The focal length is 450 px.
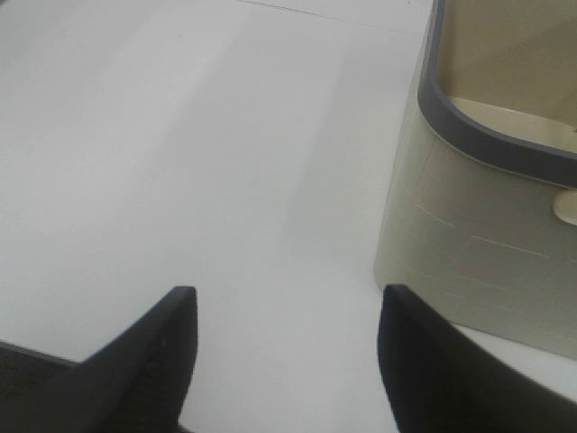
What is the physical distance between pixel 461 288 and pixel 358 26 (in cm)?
44.5

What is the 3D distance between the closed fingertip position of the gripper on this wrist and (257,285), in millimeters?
277

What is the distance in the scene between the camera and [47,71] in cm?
54.7

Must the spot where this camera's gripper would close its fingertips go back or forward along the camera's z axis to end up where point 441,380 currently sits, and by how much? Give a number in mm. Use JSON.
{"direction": "back", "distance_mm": 39}

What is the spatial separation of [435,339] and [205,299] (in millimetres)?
314

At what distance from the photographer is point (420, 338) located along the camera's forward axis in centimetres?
9.1

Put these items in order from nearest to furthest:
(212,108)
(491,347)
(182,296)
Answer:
(182,296)
(491,347)
(212,108)

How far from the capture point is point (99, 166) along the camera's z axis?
462 millimetres

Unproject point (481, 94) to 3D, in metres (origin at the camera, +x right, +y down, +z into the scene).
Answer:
(0.241, -0.133, 0.567)

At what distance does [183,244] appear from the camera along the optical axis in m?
0.412

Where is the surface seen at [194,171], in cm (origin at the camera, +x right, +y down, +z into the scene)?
(-9.7, -3.0, 46.6)

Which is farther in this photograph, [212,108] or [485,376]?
[212,108]

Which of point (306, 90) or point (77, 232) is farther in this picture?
point (306, 90)

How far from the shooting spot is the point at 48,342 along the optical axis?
0.351 metres

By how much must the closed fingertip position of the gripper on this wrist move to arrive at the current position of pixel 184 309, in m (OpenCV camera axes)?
(-0.024, -0.006, -0.017)

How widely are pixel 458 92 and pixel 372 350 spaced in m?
0.362

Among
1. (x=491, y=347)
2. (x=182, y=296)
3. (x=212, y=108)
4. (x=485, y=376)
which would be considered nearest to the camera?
(x=485, y=376)

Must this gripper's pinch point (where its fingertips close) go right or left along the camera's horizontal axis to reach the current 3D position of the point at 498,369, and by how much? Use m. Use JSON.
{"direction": "right", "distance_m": 0.036}

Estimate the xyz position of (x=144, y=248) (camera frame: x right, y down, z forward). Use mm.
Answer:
(-129, 43, 407)

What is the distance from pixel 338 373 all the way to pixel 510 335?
14.6cm

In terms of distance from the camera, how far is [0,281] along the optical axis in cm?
37.9

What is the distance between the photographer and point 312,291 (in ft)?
1.285

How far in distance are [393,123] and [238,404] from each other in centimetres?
34.9

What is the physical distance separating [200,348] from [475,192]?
0.770 ft

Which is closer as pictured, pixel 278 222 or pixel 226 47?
pixel 278 222

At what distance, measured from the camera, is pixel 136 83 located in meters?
0.544

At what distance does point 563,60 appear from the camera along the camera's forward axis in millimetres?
513
